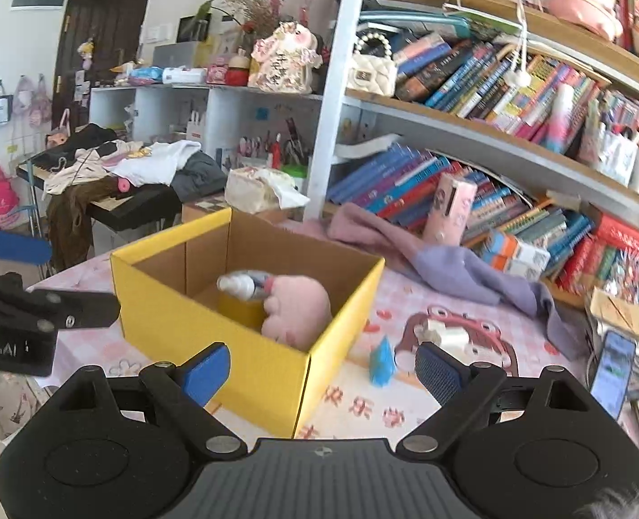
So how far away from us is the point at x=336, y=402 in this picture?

approximately 34.3cm

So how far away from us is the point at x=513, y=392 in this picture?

approximately 7.5cm

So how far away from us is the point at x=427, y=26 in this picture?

approximately 57.5cm

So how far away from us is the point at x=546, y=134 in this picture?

approximately 57.1cm

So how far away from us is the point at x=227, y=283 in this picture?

approximately 37.8cm

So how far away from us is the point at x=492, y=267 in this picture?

approximately 61.3cm

